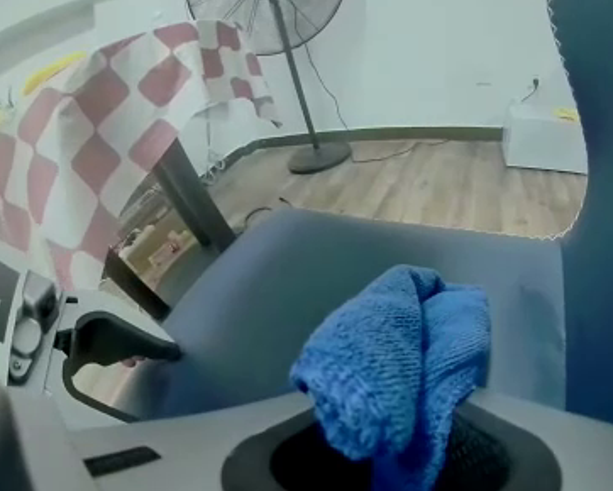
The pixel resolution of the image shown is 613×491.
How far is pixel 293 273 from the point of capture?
27.4cm

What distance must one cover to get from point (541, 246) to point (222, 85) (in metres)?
0.642

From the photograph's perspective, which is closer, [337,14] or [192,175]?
[192,175]

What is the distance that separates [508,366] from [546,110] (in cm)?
132.9

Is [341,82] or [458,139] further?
[341,82]

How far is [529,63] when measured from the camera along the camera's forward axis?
0.790m

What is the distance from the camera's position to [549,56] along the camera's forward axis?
70.2 centimetres

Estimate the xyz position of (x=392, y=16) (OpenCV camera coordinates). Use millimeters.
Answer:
(349, -1231, 1054)

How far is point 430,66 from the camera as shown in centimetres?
112.0

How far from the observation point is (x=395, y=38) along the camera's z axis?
112.5 centimetres

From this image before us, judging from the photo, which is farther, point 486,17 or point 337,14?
point 337,14

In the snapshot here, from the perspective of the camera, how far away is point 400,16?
1030 mm

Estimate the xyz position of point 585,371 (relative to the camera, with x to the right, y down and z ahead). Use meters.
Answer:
(0.159, 0.080, 0.083)

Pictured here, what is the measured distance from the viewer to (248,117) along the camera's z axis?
206.5cm

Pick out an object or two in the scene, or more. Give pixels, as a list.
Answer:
- cloth (400, 361)

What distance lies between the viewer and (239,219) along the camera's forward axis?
4.493 feet

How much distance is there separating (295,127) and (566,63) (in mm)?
1984

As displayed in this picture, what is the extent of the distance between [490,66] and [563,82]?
0.398 metres
